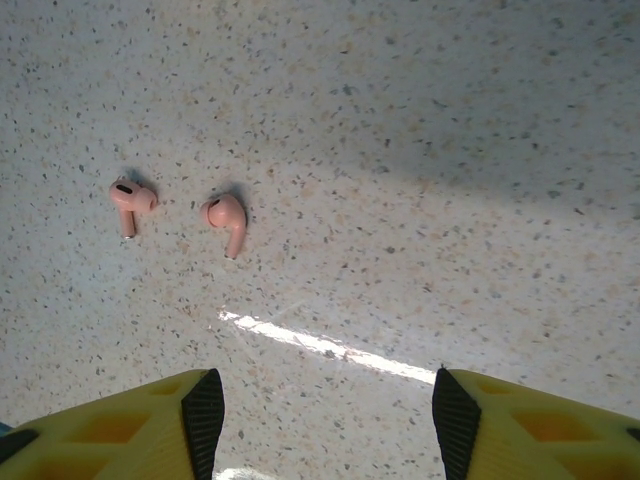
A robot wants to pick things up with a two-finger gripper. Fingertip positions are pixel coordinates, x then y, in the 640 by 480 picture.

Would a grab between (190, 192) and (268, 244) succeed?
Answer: No

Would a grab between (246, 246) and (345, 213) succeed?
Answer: No

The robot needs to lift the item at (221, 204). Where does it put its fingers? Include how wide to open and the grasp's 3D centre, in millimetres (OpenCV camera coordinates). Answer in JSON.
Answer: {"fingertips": [[192, 239], [267, 195]], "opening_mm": 49, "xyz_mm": [-46, -13, 196]}

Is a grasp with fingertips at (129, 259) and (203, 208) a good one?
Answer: No

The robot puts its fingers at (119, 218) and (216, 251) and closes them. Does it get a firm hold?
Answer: No

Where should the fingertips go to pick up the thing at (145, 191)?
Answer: [[134, 228], [143, 163]]

